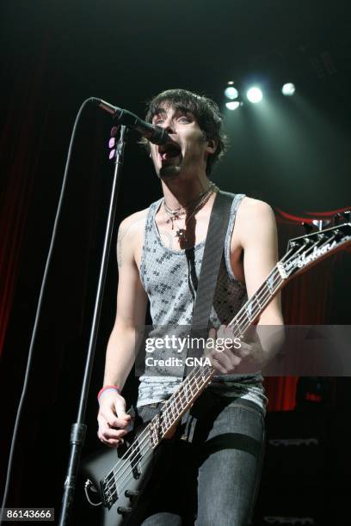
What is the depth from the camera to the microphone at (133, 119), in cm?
182.5
